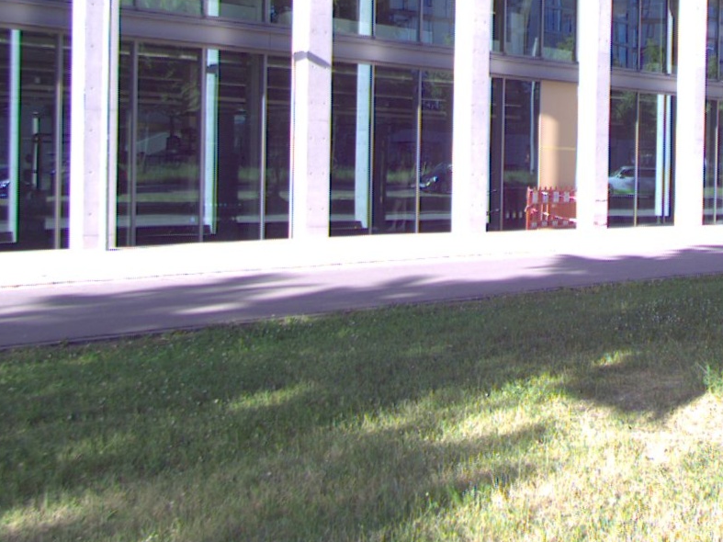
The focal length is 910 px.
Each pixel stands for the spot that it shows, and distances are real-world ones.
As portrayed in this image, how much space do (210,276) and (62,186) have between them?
5519 mm

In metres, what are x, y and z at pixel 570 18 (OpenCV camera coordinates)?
(5.72, -6.63, 24.03)

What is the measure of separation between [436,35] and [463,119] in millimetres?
3487

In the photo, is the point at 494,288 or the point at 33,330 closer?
the point at 33,330

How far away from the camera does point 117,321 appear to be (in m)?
8.62

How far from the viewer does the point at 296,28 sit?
1598 centimetres

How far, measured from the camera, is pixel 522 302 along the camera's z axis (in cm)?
984

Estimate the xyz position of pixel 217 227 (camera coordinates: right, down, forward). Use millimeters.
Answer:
(-2870, -887, 19029)

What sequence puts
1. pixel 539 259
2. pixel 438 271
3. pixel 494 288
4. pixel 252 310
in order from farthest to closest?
1. pixel 539 259
2. pixel 438 271
3. pixel 494 288
4. pixel 252 310

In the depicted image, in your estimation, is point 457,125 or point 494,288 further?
point 457,125

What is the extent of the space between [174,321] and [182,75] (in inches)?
1356

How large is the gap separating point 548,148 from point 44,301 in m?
14.9

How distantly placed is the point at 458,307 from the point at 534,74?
13.0 m

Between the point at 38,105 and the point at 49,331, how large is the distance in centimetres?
976

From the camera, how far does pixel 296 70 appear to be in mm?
16042

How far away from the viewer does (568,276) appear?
12026mm

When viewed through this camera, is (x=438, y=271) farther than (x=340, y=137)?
No

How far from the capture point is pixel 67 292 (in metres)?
10.1

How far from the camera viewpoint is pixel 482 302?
10.1 m

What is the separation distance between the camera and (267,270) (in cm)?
1191

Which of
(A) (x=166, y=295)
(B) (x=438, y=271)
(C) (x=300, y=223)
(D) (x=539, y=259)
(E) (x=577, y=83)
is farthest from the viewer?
(E) (x=577, y=83)

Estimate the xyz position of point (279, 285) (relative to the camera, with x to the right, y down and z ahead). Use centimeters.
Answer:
(-91, 14, 1081)

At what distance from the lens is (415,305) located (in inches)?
382
